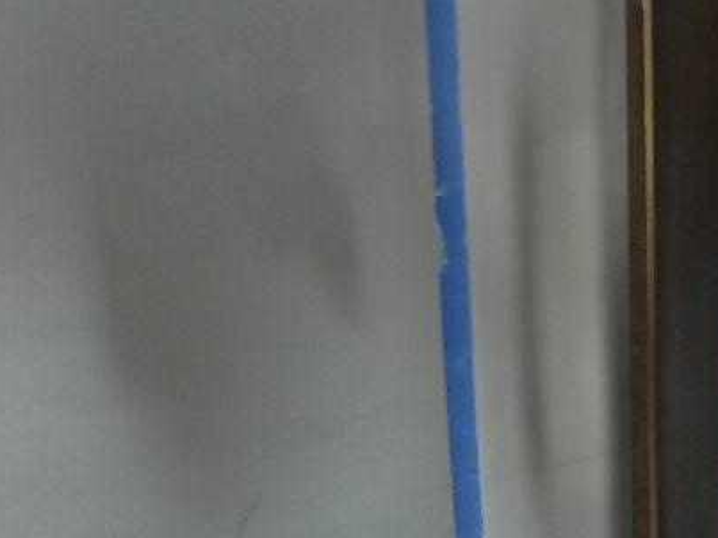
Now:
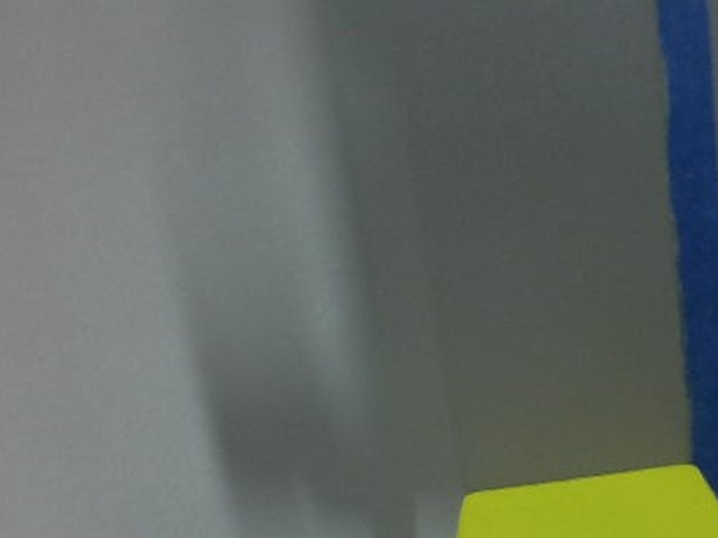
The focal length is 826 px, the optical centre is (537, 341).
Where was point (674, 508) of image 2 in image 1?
out of view
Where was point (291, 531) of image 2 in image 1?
out of view
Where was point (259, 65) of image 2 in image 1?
out of view
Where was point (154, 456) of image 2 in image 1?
out of view
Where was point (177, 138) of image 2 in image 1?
out of view
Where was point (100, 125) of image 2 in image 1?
out of view
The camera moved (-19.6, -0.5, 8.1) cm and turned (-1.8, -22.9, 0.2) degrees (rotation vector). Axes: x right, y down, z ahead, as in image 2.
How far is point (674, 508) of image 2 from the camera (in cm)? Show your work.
Same point in image 1: out of view, so can't triangulate
Depth: about 15.4 cm
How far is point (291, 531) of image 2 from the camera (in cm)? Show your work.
Same point in image 1: out of view, so can't triangulate
Depth: about 17.6 cm
